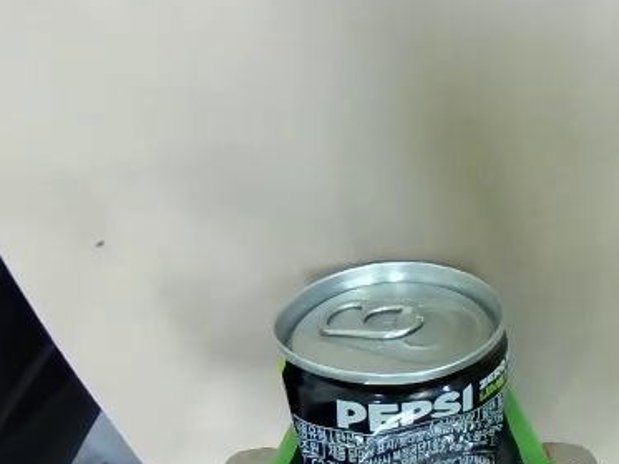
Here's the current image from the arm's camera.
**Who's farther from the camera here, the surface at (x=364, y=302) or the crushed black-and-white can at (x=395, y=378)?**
the surface at (x=364, y=302)

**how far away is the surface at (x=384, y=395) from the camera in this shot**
11.1 cm

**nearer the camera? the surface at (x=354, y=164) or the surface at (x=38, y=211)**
the surface at (x=354, y=164)

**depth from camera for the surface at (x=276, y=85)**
13.9 cm

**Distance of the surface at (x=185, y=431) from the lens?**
20.3 cm

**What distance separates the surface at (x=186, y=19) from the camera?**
13.7 cm

